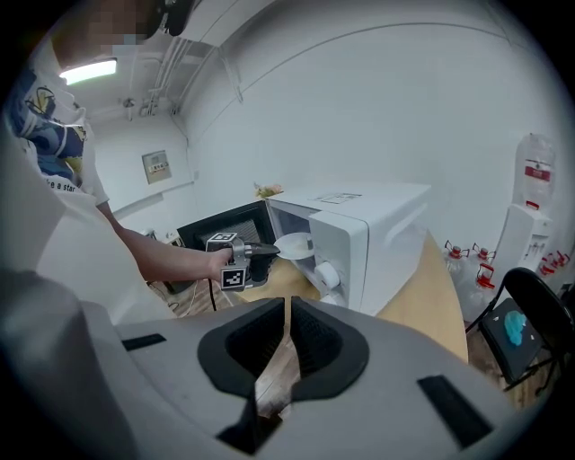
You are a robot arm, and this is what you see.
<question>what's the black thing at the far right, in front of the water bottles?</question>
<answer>a black folding chair</answer>
<question>how much further back is point <174, 212> compared to point <411, 200>
Give it in m. Format: JSON</question>
<answer>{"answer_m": 1.948}</answer>
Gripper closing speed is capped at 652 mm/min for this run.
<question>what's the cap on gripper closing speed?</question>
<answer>652 mm/min</answer>
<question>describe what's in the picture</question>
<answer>A person holds a white dish with a hand-held gripper at an open white microwave on a table, with a water dispenser, bottles and a black chair off to the right.</answer>
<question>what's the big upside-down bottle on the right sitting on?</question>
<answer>The bottle is sitting on top of a white water dispenser.</answer>
